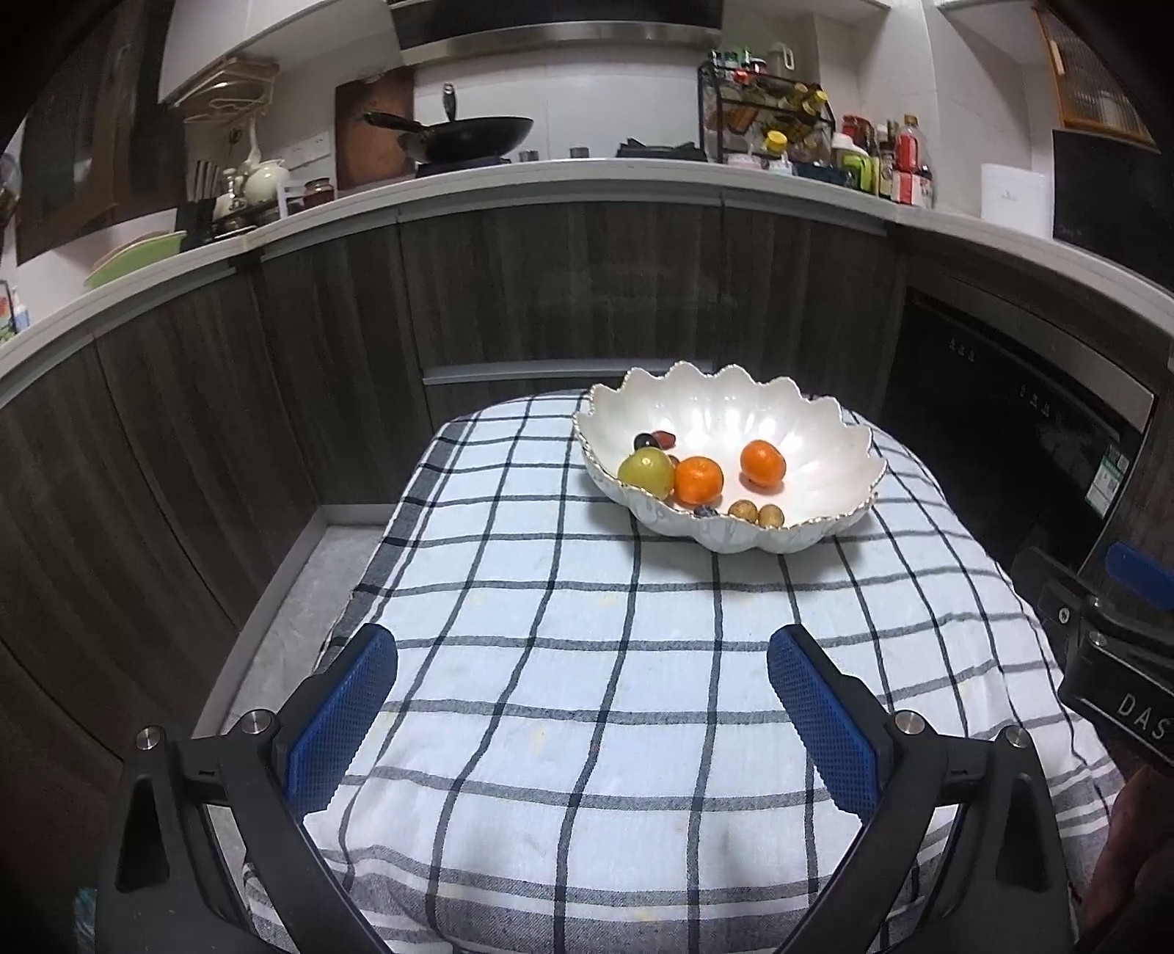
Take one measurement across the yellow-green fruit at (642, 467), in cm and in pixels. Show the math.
True size ≈ 4.4 cm
Opposite edges: (625, 460), (673, 480)
Apparent size = √((673 - 625)² + (480 - 460)²) = 52 px
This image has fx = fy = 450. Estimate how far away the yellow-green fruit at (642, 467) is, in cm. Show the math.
Depth = focal length · true size / apparent size = 450 · 4.4 / 52 = 38.1 cm
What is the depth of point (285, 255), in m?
0.676
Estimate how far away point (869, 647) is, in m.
0.255
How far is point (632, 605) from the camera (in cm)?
30.9
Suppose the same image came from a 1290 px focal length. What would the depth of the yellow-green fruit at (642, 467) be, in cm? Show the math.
Depth = focal length · true size / apparent size = 1290 · 4.4 / 52 = 109.2 cm
